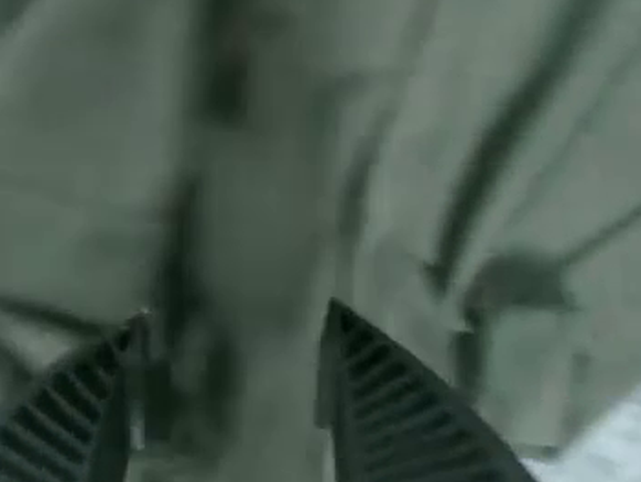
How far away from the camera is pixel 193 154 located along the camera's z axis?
153 millimetres

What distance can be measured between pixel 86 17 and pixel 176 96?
2.3 centimetres

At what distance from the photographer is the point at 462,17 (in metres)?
0.16

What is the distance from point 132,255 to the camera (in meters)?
0.16

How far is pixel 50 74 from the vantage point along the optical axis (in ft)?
0.49

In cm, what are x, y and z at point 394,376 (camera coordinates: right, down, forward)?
(1.0, 1.8, 11.5)

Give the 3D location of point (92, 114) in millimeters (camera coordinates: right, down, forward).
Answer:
(-43, -24, 151)

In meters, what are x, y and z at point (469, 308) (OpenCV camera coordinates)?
(0.028, 0.013, 0.163)

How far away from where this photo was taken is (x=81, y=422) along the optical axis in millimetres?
103

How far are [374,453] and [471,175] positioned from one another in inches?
3.00

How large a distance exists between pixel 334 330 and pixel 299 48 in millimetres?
55

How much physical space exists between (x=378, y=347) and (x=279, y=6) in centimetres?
6.8

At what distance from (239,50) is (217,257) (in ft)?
0.13

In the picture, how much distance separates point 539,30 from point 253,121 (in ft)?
0.18

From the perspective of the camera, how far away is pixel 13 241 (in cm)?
15.4

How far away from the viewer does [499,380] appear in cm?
15.9

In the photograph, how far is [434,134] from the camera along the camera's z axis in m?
0.16

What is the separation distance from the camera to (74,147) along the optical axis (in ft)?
0.50
